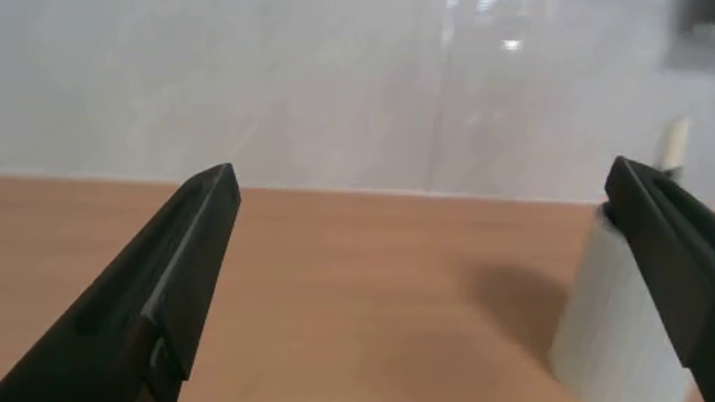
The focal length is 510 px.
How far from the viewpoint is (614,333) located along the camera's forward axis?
470 mm

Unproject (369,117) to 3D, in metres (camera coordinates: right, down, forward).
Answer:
(0.021, -0.148, 0.897)

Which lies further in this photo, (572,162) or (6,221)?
(572,162)

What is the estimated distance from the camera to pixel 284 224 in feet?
2.57

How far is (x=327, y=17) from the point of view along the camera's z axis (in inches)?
32.04

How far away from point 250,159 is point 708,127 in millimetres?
903

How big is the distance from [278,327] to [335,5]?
0.52 metres

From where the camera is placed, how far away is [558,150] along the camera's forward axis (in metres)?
0.96

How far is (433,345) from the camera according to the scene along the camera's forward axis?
0.56 metres

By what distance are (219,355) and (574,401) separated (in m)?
0.37

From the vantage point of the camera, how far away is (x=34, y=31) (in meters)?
0.79

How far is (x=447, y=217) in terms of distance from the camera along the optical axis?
0.87 m

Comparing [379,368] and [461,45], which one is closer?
[379,368]

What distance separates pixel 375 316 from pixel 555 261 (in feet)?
1.09

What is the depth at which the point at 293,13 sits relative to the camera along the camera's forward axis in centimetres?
80.8

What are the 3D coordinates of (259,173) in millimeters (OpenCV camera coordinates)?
(-176, -50, 927)

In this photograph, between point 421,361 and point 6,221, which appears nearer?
point 421,361

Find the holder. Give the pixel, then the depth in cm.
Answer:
[620, 333], 46.5 cm
